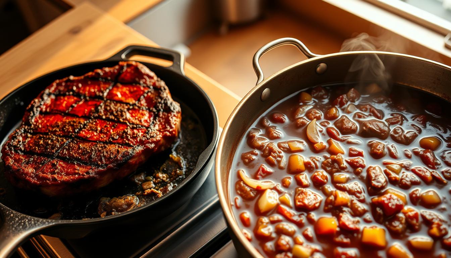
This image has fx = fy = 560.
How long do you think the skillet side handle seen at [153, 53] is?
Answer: 4.1 inches.
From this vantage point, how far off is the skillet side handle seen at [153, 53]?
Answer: 29.1 inches.
